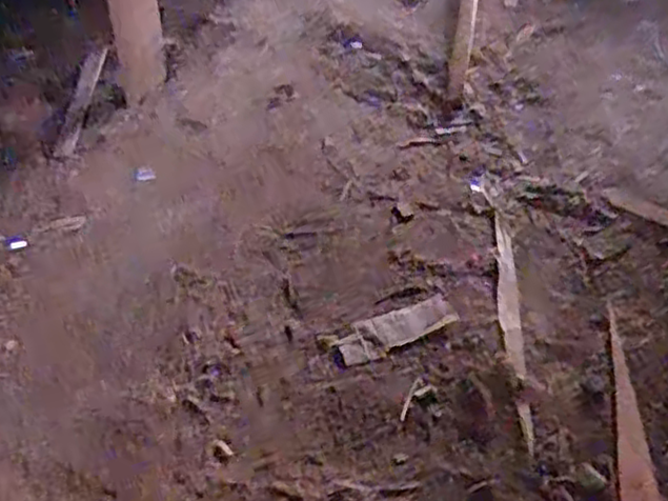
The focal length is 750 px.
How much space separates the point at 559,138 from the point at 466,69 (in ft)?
0.62

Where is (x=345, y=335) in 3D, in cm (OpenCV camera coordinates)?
(1.3, 9.6, 84.8)

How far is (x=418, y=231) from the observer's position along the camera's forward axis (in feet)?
3.18

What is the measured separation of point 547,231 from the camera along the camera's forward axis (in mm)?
968

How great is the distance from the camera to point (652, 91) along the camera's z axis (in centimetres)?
116.3

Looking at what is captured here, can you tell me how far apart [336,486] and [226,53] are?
73.9cm

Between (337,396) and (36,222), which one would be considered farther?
(36,222)

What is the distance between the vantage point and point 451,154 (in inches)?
42.56

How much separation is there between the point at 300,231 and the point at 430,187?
195 millimetres

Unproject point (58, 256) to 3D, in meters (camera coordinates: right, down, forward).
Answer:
(-0.340, 0.007, 0.946)

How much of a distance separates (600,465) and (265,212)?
53.3 centimetres

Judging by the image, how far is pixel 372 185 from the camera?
101.9 cm

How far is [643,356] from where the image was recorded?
2.732 feet

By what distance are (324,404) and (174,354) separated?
171mm

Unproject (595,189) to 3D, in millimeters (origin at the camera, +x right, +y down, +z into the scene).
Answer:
(359, -83, 1015)

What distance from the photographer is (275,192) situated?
105.6 cm

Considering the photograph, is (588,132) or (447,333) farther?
(588,132)

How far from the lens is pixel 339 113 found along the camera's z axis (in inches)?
46.06

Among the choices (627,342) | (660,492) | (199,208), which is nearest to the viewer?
(660,492)

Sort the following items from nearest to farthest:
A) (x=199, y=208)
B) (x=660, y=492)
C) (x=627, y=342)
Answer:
(x=660, y=492), (x=627, y=342), (x=199, y=208)

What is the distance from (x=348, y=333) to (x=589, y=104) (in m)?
0.57

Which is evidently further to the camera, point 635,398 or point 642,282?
point 642,282

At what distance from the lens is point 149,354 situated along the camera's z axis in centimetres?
81.4
